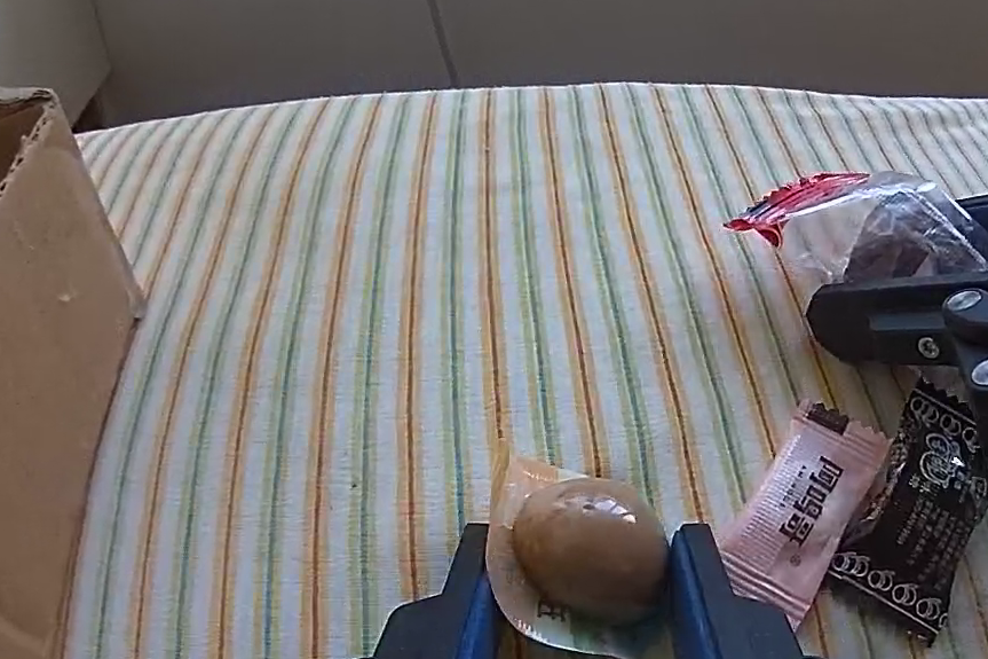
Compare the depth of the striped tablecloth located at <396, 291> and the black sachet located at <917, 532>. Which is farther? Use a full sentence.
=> In terms of distance to the camera, between the striped tablecloth located at <396, 291> and the black sachet located at <917, 532> the larger belongs to the striped tablecloth.
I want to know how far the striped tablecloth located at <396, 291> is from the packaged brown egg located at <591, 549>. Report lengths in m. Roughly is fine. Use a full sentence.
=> The segment joining the striped tablecloth located at <396, 291> and the packaged brown egg located at <591, 549> has a length of 0.09 m.
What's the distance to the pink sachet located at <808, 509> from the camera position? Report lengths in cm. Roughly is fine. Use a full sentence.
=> Seen from the camera, the pink sachet located at <808, 509> lies at a depth of 13 cm.
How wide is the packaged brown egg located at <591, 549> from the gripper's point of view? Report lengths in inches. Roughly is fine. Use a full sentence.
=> The packaged brown egg located at <591, 549> is roughly 1 in across.
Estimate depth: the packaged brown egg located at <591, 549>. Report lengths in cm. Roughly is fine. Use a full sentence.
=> The packaged brown egg located at <591, 549> lies at roughly 11 cm from the camera.
